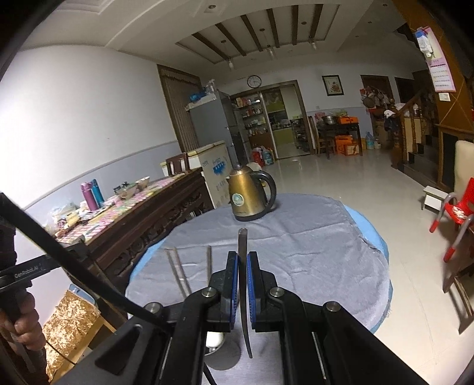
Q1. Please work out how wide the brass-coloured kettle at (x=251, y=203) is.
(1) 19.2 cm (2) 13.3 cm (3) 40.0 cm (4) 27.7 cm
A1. 1

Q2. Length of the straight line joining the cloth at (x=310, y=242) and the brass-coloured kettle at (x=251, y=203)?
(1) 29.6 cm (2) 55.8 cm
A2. 1

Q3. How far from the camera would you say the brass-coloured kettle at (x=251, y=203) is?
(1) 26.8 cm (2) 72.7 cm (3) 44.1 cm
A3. 2

